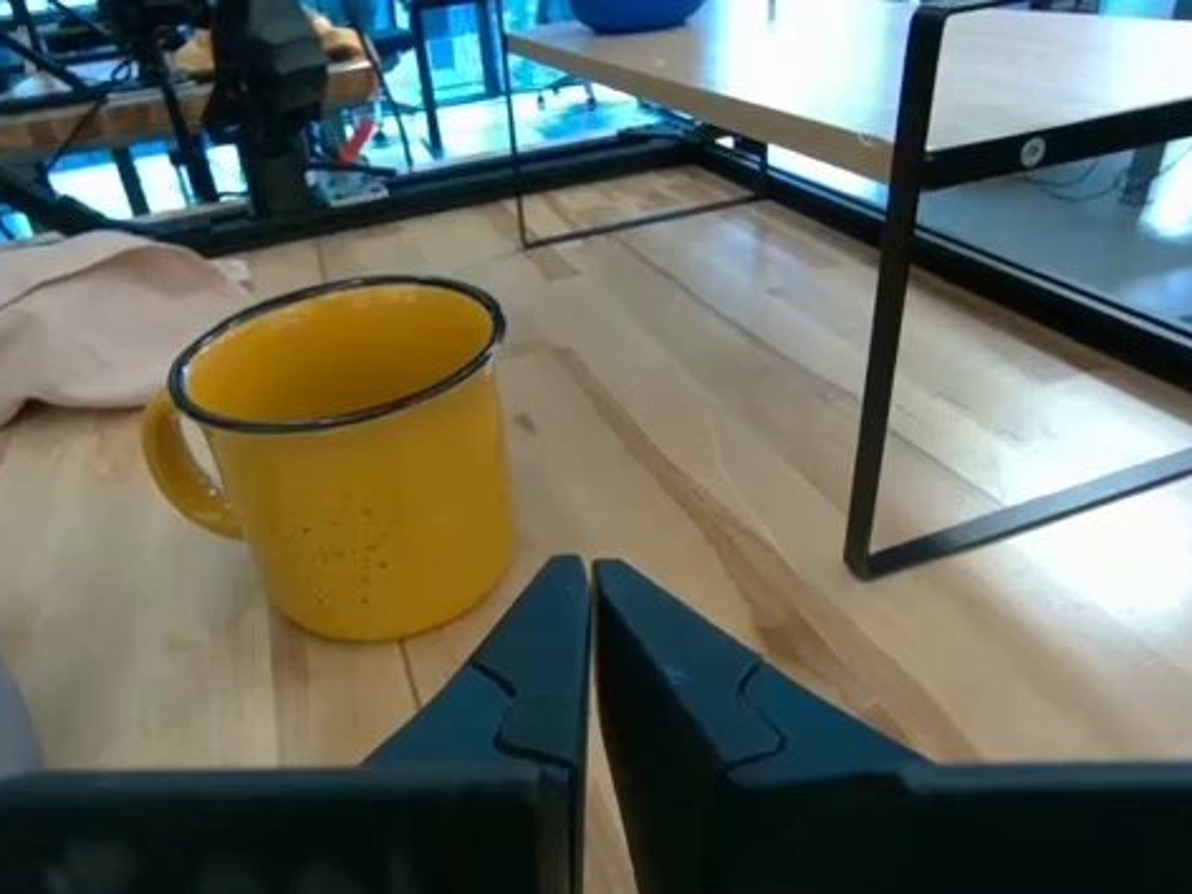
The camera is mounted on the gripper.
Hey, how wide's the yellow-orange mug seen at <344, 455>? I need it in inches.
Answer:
5.1 in
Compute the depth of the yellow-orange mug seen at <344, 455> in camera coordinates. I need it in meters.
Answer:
0.241 m
